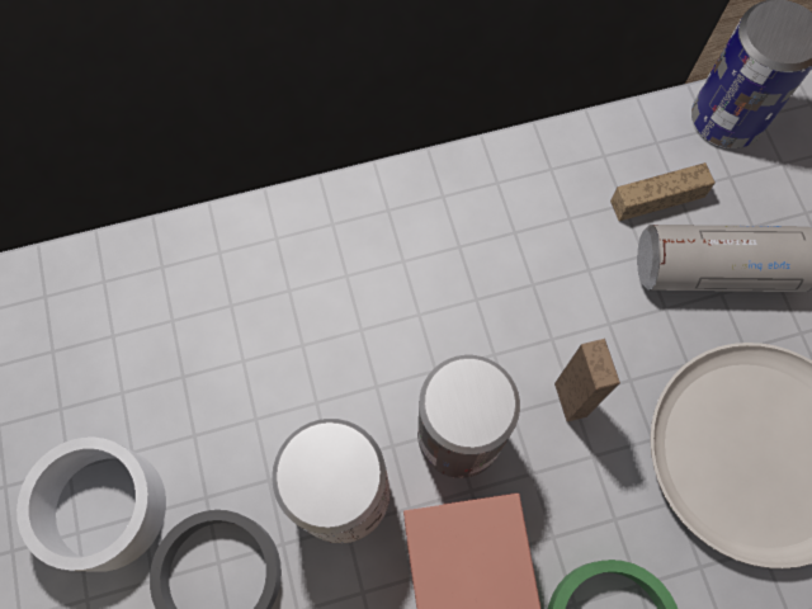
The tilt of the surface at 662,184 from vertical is 90°.
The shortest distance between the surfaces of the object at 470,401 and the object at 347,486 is 0.031 meters.
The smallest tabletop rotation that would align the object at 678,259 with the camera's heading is 88°.
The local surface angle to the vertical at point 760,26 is 90°.
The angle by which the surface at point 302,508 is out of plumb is 90°.
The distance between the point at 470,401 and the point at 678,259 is 0.225 meters.
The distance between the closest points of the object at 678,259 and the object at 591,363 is 0.092 meters.
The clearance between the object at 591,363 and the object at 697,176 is 0.146 meters.
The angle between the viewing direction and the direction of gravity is 19°.
